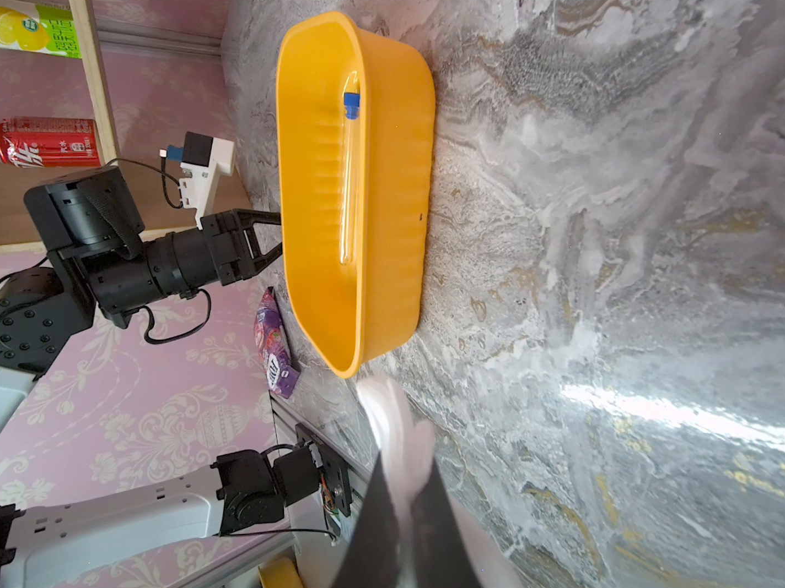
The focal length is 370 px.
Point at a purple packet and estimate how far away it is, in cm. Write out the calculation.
Position in the image: (272, 344)
Opposite edges: (260, 300), (288, 397)
Apparent size = sqrt((288 - 260)^2 + (397 - 300)^2) = 101 px
Actual size ≈ 17.3 cm
Distance = focal length * actual size / apparent size = 370 * 17.3 / 101 = 63.4 cm
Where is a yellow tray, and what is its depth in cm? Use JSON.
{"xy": [371, 282], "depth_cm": 24.9}
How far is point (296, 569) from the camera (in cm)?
79.3
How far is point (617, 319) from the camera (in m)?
0.174
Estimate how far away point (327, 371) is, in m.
0.511
